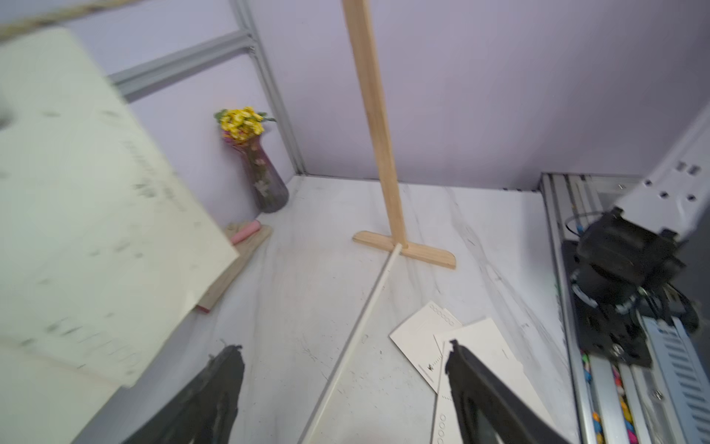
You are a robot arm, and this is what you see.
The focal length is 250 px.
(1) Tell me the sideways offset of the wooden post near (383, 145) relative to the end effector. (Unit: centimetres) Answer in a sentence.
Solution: The arm's lateral step to align the jaws with the wooden post near (383, 145) is 5.2 centimetres to the right.
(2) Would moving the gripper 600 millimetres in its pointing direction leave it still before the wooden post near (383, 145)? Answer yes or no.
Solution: no
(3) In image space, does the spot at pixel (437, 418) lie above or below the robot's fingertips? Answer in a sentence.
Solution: The spot at pixel (437, 418) appears below the robot's fingertips in the picture.
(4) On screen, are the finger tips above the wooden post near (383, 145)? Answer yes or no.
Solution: No.
